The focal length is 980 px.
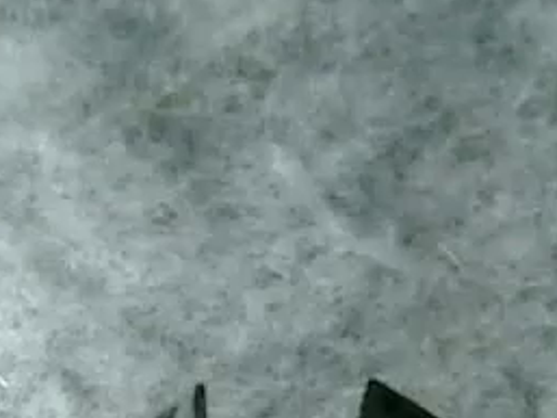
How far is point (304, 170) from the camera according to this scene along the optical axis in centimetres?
13.1

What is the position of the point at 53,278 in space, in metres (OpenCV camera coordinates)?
(-0.032, 0.010, 0.140)

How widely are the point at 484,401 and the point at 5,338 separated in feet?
0.246

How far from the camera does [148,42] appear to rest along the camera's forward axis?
0.121 meters

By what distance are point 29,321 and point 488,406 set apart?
7.3cm

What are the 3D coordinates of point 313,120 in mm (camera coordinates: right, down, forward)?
(5, -12, 127)

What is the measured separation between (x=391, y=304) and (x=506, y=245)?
0.062ft

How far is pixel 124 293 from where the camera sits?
0.465ft

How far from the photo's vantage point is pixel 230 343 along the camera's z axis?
14.7 centimetres

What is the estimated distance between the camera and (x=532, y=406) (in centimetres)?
15.6

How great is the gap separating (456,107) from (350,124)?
14 millimetres

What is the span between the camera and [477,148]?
13.0 cm

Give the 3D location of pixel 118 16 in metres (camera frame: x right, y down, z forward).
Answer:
(-0.019, -0.023, 0.119)

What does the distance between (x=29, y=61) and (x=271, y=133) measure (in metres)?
0.032

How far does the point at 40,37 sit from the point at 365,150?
44 millimetres

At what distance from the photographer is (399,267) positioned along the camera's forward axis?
140 mm

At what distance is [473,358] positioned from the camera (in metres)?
0.150

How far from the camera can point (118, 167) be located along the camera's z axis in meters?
0.131
